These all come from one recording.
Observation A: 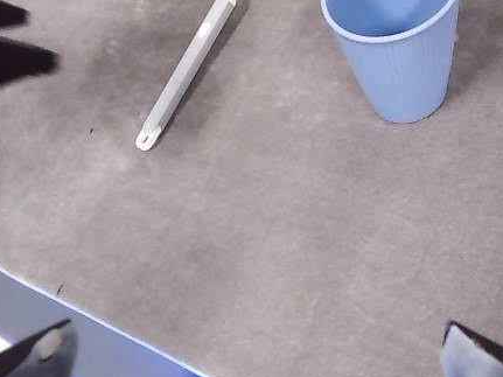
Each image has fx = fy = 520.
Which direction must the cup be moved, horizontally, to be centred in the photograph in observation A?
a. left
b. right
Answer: a
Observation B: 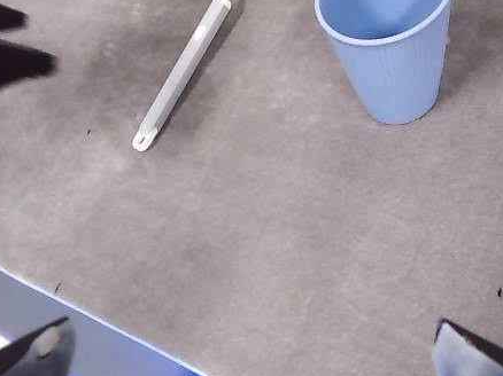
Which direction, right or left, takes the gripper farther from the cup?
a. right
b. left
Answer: b
